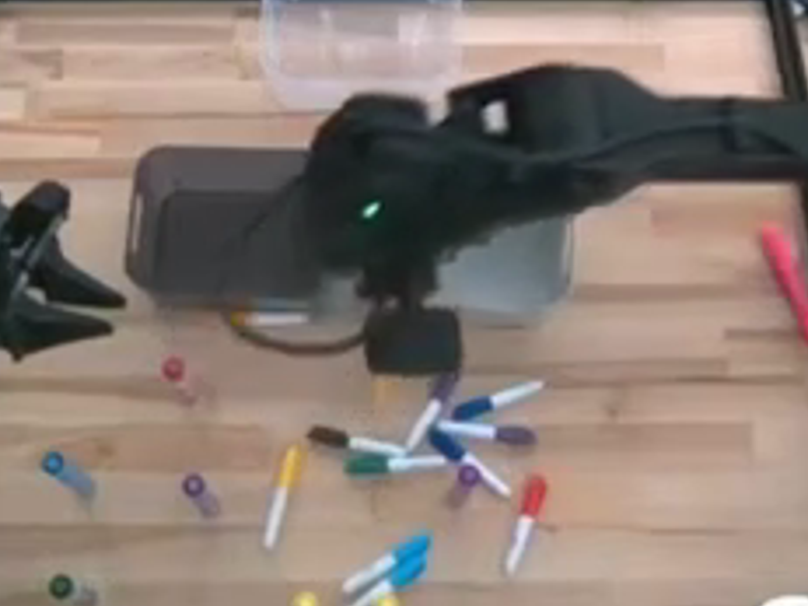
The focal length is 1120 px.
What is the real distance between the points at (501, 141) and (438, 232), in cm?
6.9
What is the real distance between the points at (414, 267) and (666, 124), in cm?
20.0
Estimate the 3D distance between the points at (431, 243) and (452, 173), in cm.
8.6
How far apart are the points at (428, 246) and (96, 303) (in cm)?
31.7
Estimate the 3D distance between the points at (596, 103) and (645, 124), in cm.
3.0
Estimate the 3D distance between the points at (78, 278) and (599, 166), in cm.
46.0
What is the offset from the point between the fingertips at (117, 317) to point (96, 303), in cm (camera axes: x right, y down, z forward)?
-1.9, -0.9, 1.3
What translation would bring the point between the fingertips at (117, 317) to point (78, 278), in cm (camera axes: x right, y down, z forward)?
-3.1, -2.9, 0.5
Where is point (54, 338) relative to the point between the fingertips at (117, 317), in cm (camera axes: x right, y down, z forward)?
-4.7, 1.5, -0.9
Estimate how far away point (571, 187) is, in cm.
57.6
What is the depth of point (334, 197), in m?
0.611
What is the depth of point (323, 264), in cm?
67.4
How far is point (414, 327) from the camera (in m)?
0.702
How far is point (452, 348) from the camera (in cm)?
71.1
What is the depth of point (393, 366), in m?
0.694
